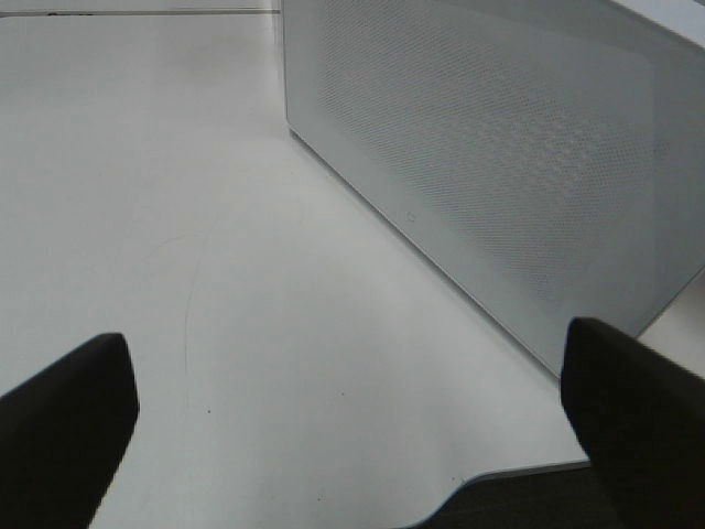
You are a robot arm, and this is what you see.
> Along the approach direction, how far must the gripper still advance to reach the microwave at (495, 164)? Round it. Don't use digits.
Twenty-three centimetres
> Left or right of the gripper: the microwave at (495, 164)?
Right
